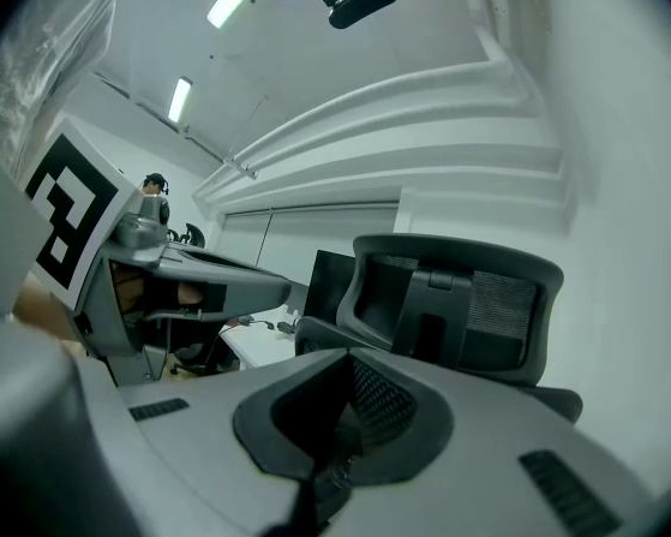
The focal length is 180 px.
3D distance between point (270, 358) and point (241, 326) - 13 in.
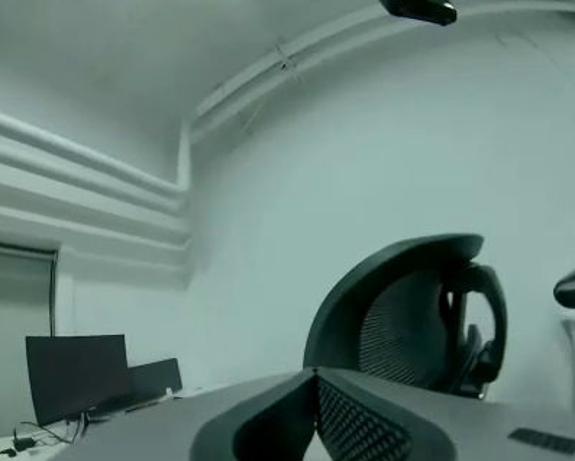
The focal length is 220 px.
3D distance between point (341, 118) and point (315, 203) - 25 in.
